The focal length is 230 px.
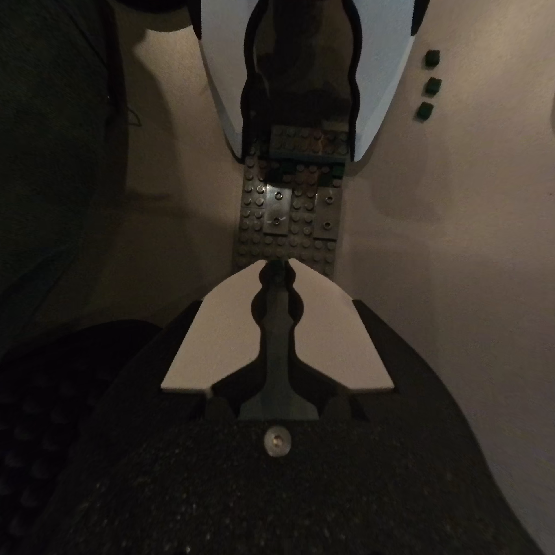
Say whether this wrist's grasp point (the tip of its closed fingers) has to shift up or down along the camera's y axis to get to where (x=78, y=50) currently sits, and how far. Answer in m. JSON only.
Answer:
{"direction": "up", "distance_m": 0.110}

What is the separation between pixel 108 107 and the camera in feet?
0.52

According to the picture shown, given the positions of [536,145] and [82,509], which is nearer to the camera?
[82,509]

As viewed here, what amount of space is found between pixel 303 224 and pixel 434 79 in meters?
0.13

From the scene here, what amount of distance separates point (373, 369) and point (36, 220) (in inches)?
6.22

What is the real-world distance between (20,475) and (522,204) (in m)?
0.35

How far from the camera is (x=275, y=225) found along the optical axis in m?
0.15

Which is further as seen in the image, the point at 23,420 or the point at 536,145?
the point at 536,145

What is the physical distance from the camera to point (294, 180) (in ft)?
0.49

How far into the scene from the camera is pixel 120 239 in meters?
0.16

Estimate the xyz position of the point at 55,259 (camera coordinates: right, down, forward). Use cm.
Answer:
(-12.2, -1.0, 12.8)

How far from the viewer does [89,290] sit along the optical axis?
155 mm

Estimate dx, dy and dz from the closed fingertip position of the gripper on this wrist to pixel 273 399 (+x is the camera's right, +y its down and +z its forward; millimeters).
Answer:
(-3, 89, 9)

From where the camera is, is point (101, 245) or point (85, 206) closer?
point (85, 206)

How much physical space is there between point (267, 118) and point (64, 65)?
108mm

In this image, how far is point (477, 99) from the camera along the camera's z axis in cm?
16.0

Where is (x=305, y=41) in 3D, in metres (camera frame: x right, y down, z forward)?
(0.019, -0.162, 0.161)

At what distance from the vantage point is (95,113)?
13.1cm

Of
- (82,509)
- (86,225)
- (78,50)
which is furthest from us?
(86,225)

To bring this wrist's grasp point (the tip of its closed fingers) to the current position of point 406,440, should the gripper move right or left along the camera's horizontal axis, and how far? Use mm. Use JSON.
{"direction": "right", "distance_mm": 29}

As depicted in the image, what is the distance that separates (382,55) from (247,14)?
2.50 inches

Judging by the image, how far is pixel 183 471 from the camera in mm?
45

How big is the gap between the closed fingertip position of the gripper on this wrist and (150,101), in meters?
0.14

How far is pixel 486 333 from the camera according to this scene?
0.15 metres

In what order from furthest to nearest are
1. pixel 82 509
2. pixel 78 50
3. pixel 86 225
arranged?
1. pixel 86 225
2. pixel 78 50
3. pixel 82 509

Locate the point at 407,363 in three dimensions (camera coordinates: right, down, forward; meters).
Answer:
(0.039, 0.026, 0.070)

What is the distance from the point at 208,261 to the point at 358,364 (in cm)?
11.8
